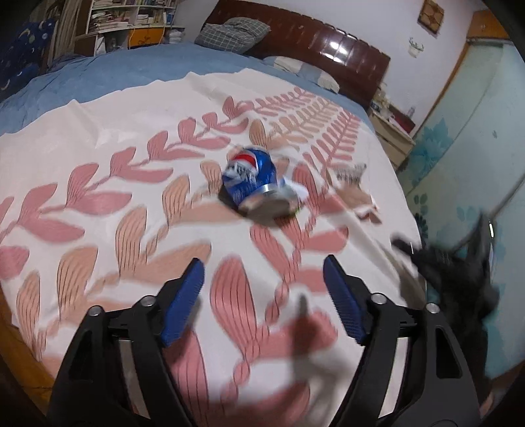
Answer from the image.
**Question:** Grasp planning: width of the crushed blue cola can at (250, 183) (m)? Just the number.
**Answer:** 0.089

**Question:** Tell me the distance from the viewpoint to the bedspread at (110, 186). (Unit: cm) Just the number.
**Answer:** 19.0

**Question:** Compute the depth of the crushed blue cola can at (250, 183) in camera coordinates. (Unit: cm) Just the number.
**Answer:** 20.4

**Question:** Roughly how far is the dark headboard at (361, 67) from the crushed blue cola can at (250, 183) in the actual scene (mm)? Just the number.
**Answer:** 1885

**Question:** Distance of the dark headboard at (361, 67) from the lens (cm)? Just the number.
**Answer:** 129.6

